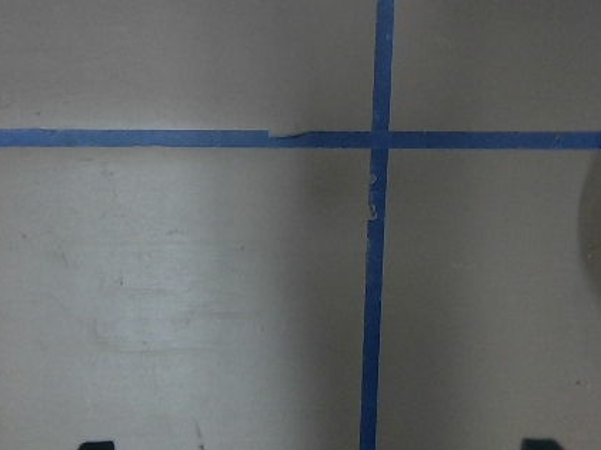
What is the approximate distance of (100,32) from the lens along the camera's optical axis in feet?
1.21

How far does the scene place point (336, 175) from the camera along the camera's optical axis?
15.31 inches

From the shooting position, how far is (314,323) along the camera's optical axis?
1.326ft

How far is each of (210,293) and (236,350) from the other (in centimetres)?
3.9

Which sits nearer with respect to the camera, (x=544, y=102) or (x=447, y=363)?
(x=544, y=102)

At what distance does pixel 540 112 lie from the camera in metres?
0.39

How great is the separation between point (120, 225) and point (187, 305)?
0.06m

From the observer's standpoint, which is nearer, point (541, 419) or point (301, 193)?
point (301, 193)

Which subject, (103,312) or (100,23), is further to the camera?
(103,312)

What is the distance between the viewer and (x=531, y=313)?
0.41m

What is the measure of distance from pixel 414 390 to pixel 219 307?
131mm

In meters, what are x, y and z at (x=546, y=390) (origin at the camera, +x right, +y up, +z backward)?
(0.151, -0.102, -0.418)

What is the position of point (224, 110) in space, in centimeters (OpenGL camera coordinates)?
(-4.4, 6.6, -37.9)

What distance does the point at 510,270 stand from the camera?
1.323ft

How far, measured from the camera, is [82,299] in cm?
39.5

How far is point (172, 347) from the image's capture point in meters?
0.40

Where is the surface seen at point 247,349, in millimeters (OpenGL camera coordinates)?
(-33, -76, -405)

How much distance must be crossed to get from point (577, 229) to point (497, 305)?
6.4 centimetres

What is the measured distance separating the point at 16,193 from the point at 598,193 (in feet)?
1.12

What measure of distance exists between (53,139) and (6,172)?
3.5 cm

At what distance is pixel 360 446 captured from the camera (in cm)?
41.9
